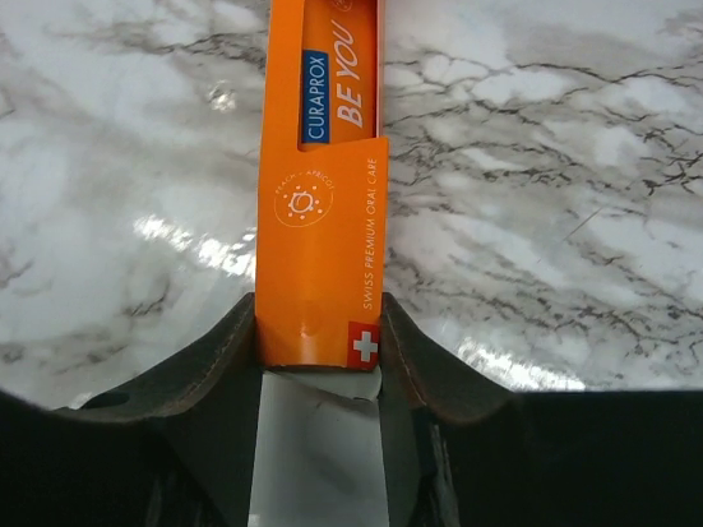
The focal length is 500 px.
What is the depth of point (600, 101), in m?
0.18
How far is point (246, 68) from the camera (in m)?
0.19
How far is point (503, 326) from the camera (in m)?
0.16
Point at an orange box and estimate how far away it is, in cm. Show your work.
Position in the image: (324, 148)
Edge pixels: (262, 146), (386, 151)
Span in pixels = sqrt((386 - 262)^2 + (151 - 146)^2) = 124 px
Physical span ≈ 3.4 cm
Distance from the camera = focal length * physical span / span in pixels = 500 * 3.4 / 124 = 13.7 cm
